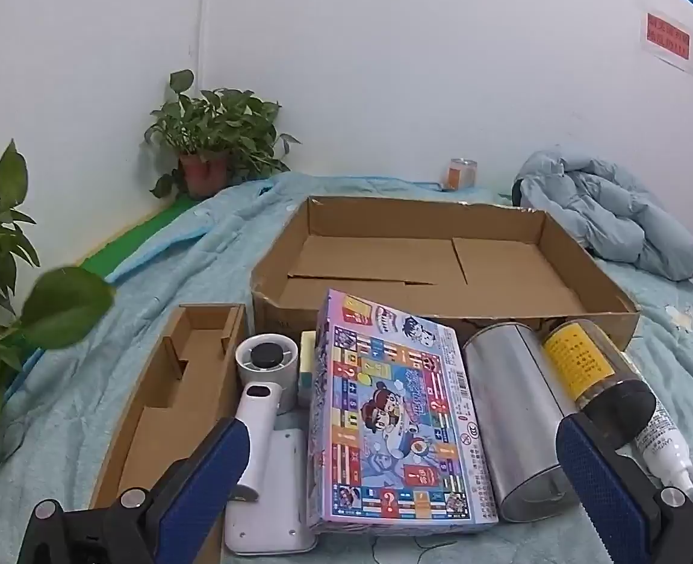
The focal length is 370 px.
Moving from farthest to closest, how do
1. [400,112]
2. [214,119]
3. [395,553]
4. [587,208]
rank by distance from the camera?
1. [400,112]
2. [214,119]
3. [587,208]
4. [395,553]

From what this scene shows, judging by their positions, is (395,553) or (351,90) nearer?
(395,553)

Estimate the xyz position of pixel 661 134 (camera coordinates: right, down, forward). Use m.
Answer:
(1.266, -0.659, 1.036)

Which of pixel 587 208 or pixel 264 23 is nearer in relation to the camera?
pixel 587 208

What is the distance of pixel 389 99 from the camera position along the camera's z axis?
3.564 ft

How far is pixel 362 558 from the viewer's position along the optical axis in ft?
0.687

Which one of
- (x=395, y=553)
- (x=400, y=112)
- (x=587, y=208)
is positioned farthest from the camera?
(x=400, y=112)

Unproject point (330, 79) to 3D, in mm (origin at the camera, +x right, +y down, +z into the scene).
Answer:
(-70, -646, 1062)

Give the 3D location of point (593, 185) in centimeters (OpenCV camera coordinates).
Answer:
(59.4, -25.0, 74.2)

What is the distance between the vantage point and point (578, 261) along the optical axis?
0.510 m

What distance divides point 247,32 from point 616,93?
1.336 metres

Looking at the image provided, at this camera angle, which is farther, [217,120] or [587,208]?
[217,120]

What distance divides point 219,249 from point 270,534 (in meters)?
0.580

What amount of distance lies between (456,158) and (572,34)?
68.4 cm

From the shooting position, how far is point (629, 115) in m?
1.027

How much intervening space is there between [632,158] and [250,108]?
4.643 ft

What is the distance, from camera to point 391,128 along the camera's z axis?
3.683 ft

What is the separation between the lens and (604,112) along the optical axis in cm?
103.9

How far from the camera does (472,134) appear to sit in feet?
3.666

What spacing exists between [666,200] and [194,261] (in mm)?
1762

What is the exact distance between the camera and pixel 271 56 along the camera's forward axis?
3.375ft

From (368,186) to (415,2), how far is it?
65.8cm

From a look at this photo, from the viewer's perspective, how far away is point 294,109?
1.104 m
